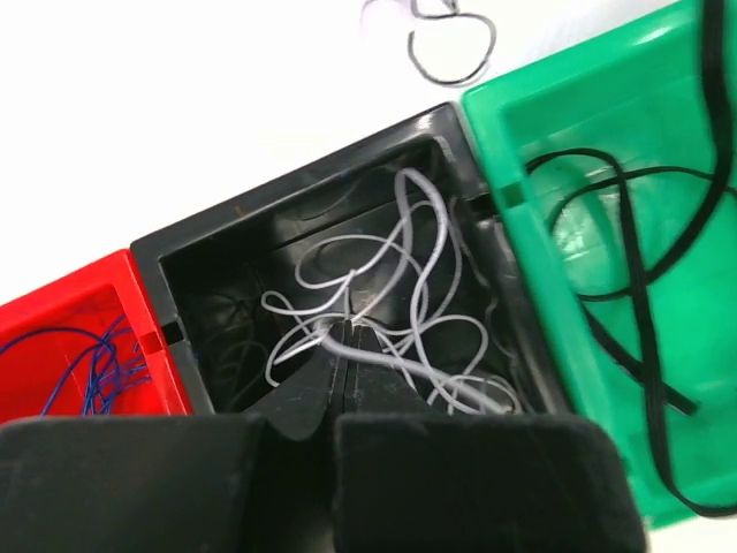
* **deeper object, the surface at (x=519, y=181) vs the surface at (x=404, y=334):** surface at (x=404, y=334)
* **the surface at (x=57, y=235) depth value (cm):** 24.7
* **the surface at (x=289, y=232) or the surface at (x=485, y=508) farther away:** surface at (x=289, y=232)
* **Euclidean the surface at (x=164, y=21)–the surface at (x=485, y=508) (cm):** 27.6
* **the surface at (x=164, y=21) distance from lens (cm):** 23.1
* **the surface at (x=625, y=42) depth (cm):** 13.1
